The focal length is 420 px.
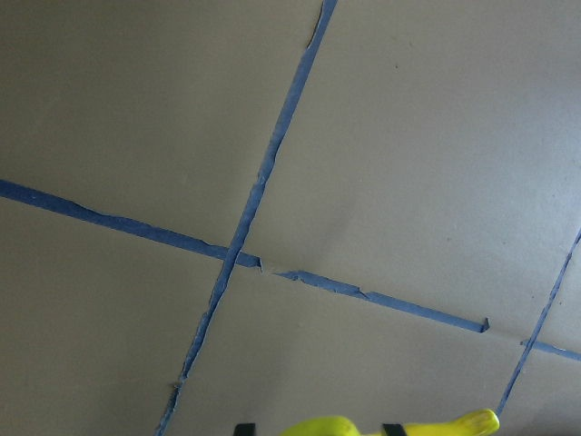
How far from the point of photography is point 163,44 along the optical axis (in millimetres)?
266

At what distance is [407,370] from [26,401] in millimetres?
328

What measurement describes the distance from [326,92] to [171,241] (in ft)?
0.520

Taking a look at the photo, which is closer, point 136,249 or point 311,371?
point 136,249

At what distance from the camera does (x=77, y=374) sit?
0.292 metres

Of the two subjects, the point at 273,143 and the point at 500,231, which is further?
the point at 500,231

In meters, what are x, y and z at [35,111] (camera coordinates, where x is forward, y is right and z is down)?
(0.247, -0.150, -0.064)

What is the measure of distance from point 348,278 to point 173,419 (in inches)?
7.09

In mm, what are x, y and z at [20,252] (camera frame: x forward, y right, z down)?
(260, -167, 20)

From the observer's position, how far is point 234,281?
0.324 metres

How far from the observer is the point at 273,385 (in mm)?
362

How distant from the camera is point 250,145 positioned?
30.4cm

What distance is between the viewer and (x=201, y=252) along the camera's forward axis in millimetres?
308

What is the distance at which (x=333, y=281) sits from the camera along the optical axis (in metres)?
0.362

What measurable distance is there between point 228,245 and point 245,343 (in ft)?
0.280

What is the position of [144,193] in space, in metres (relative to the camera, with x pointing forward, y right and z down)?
(0.282, -0.098, -0.018)

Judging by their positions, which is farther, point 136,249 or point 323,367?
point 323,367

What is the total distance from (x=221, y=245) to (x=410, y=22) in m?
0.229

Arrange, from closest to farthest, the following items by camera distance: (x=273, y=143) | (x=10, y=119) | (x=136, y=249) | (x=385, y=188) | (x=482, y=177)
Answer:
(x=10, y=119) < (x=136, y=249) < (x=273, y=143) < (x=385, y=188) < (x=482, y=177)

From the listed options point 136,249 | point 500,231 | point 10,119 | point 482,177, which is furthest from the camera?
point 500,231

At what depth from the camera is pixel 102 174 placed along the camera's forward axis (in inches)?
10.60

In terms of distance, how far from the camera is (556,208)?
1.515 feet

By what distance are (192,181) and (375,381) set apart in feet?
0.869
